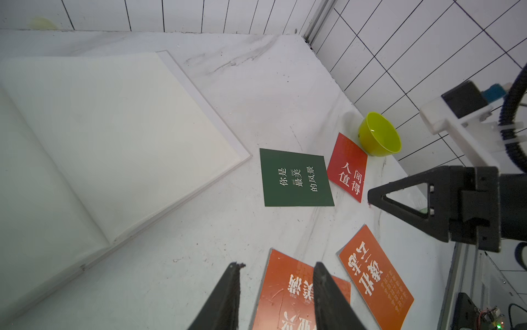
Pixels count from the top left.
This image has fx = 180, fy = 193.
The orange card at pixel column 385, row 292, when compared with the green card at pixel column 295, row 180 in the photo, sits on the right.
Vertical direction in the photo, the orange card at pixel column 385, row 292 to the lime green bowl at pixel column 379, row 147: up.
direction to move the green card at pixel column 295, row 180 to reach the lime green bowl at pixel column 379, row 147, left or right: right
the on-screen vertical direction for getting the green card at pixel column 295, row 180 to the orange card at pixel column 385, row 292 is down
